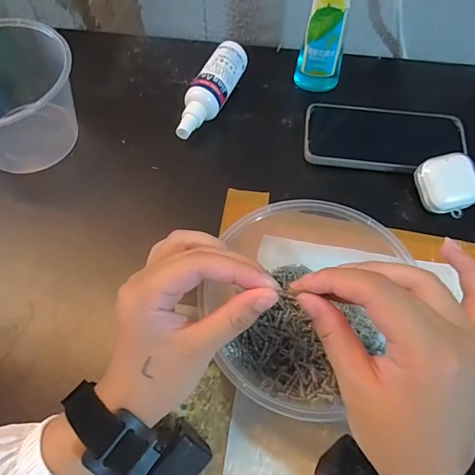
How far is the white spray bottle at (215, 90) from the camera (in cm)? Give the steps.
Endpoints: (239, 44), (179, 138)
True size ≈ 12.3 cm
Size in the image = √((239 - 179)² + (138 - 44)²) = 112 px
Focal length ≈ 390 px
Depth = focal length × true size / size in the image = 390 × 12.3 / 112 = 42.8 cm
